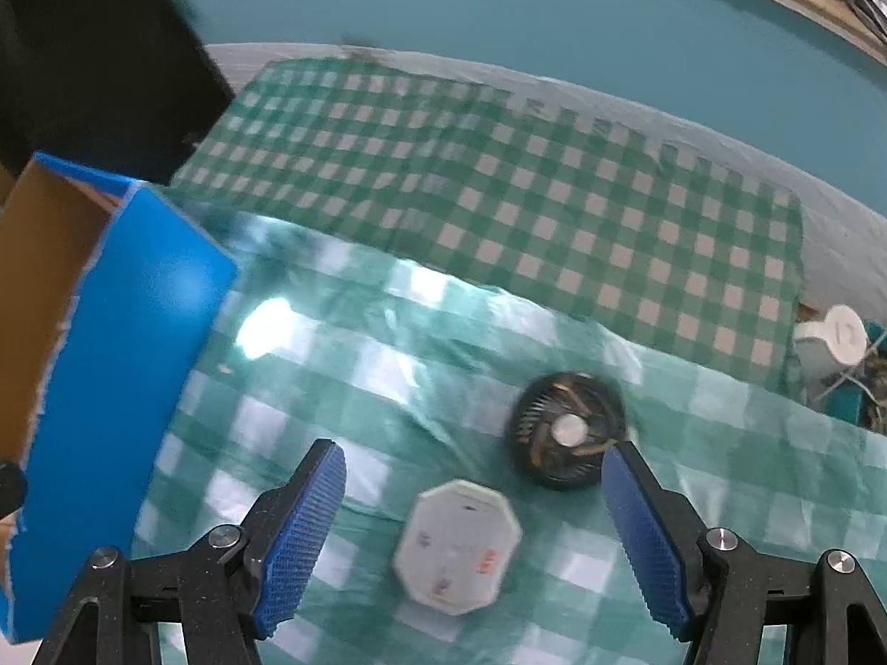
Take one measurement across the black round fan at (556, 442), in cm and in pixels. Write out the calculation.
Actual span ≈ 5.7 cm
Endpoints: (534, 481), (595, 377)
Apparent span = sqrt((595 - 534)^2 + (481 - 377)^2) = 121 px
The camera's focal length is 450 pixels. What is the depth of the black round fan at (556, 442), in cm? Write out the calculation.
Distance from the camera = focal length * actual span / apparent span = 450 * 5.7 / 121 = 21.2 cm
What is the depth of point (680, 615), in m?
0.061
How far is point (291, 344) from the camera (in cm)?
25.6
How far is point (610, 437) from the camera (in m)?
0.198
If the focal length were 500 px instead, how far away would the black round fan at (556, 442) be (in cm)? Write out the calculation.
Distance from the camera = focal length * actual span / apparent span = 500 * 5.7 / 121 = 23.6 cm
